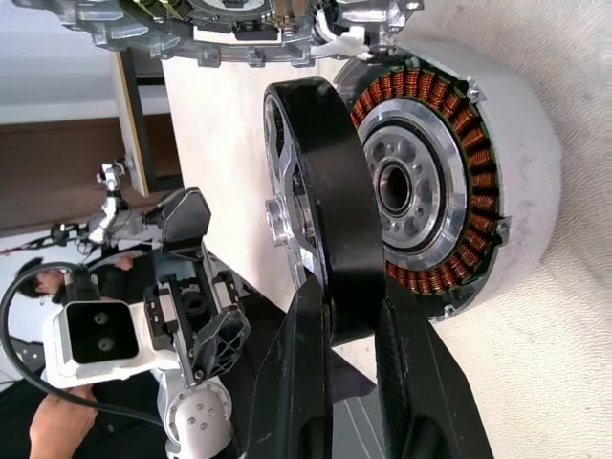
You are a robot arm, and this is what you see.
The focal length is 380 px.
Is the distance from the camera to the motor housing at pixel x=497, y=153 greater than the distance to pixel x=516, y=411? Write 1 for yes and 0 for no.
0

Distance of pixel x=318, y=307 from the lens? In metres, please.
About 0.080 metres

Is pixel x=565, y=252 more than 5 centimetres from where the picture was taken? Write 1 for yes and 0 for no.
1

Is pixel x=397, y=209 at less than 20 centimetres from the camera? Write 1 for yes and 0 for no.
1

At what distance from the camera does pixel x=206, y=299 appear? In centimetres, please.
About 26.3 centimetres

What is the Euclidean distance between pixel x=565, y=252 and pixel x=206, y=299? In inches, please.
About 8.4 inches

